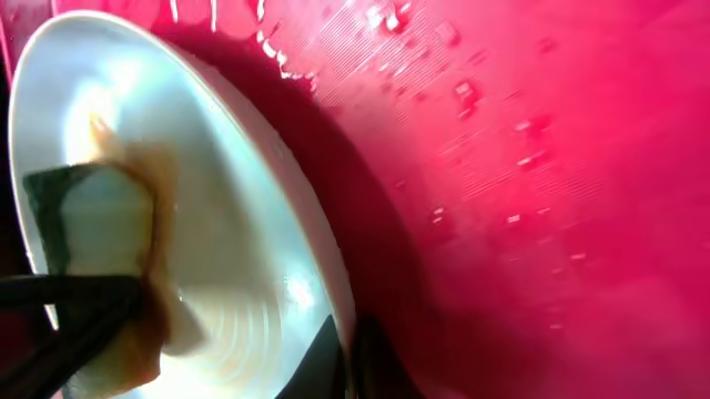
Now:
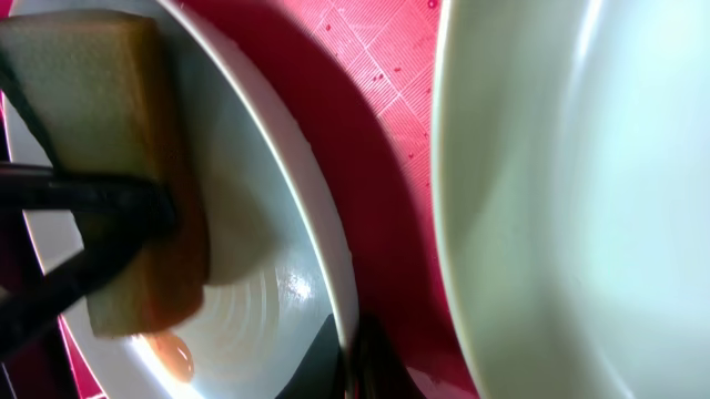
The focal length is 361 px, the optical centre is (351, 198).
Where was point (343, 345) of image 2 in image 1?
on the gripper
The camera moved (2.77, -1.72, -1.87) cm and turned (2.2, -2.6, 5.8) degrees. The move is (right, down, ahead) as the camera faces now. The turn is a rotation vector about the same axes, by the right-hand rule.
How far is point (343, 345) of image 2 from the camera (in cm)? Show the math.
Same point in image 1: it moves with the camera, so can't triangulate
Estimated depth: about 7.8 cm
